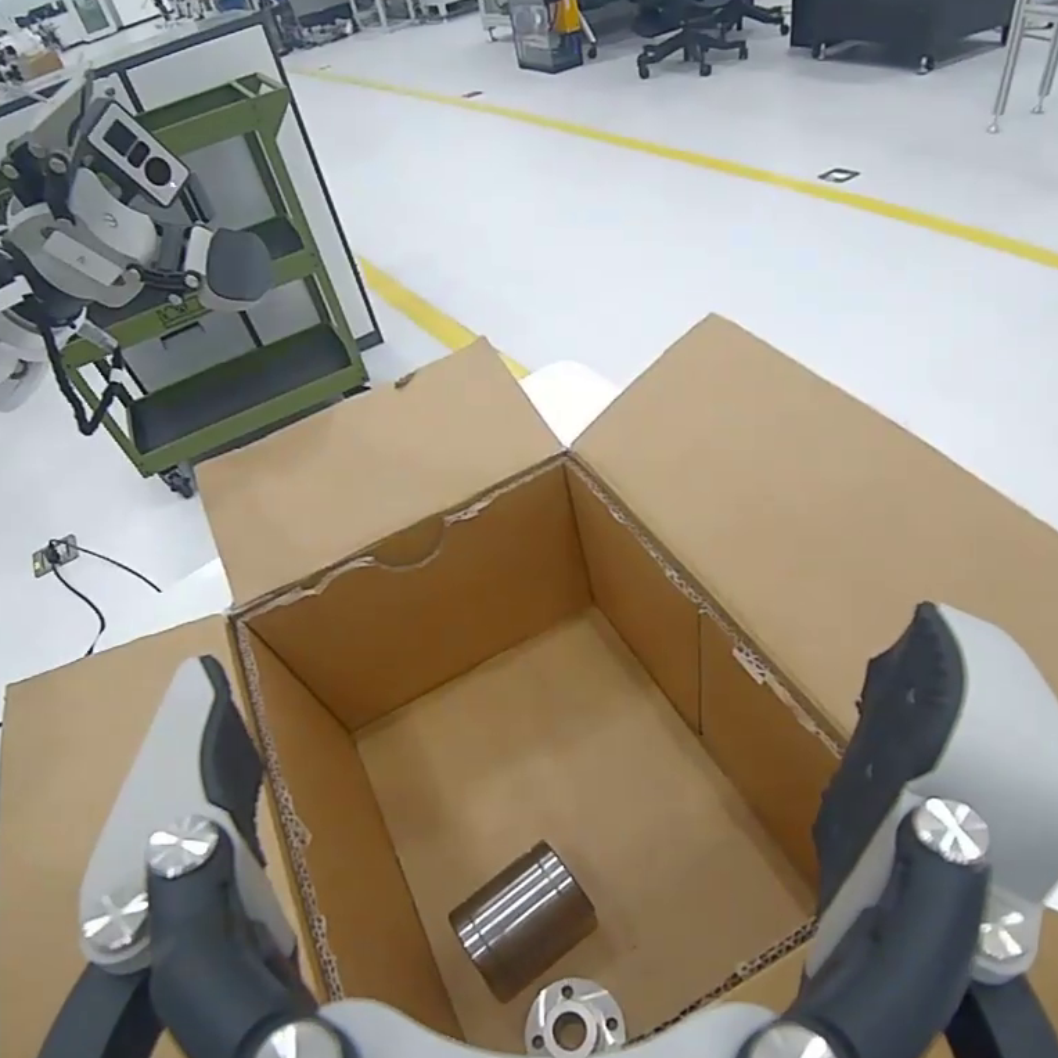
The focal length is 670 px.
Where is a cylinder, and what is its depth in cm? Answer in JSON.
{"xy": [524, 918], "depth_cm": 36.0}
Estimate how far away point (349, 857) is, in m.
0.353
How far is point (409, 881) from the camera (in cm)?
43.3
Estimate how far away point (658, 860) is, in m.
0.410
